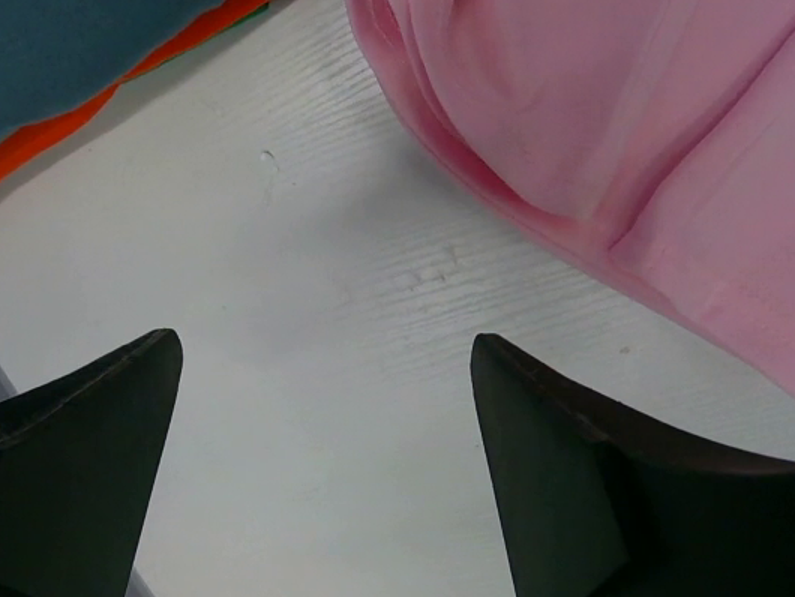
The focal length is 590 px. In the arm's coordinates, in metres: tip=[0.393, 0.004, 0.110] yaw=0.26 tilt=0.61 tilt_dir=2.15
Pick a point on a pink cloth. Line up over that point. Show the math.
Pink cloth: at (614, 68)
Where the gripper would land: (383, 249)
Offset right in the image ~ 0.076 m
Offset up in the image ~ 0.069 m
Image right, in the arm's axes = (cos(yaw), sin(yaw)) = (cos(0.26), sin(0.26)) = (0.966, 0.257)
Image up, in the arm's axes = (-sin(yaw), cos(yaw)) = (-0.257, 0.966)
Move = offset right * image right + offset up * image up = 0.076 * (0.966, 0.257) + 0.069 * (-0.257, 0.966) = (0.056, 0.086) m
Target = tip + move = (0.393, 0.004) + (0.056, 0.086) = (0.449, 0.090) m
Distance to move = sqrt(0.056**2 + 0.086**2) = 0.103 m
Lined up before the move (within 0.02 m)? 0.103 >= 0.02, so no
